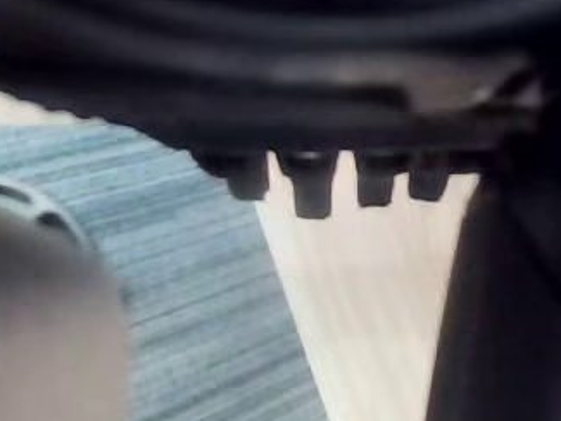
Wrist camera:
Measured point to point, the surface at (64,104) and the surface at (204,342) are 51.4 cm apart.
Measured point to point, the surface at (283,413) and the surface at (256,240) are 19.1 cm apart.
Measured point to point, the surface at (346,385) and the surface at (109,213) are 30.4 cm apart.
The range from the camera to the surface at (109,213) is 56.0 cm.
